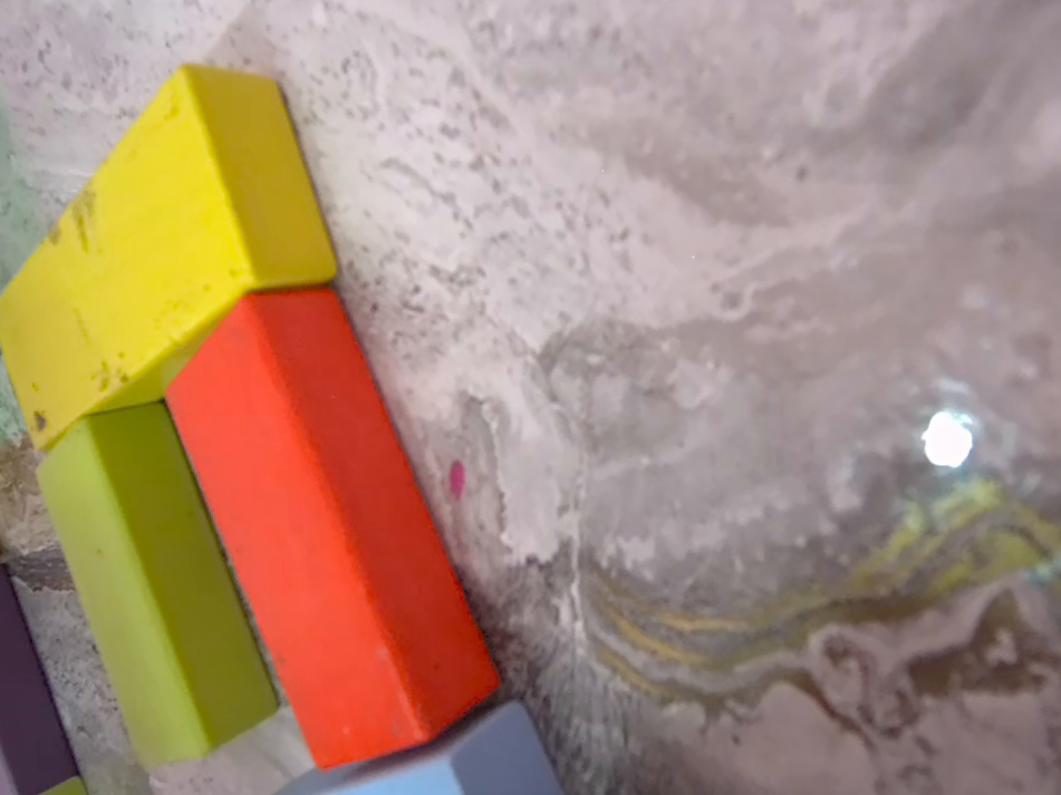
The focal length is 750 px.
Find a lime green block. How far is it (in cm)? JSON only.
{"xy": [121, 491], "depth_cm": 13.5}
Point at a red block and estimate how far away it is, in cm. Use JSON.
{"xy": [277, 407], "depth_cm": 9.9}
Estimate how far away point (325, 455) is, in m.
0.099
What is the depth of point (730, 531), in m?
0.082
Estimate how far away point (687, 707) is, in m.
0.090
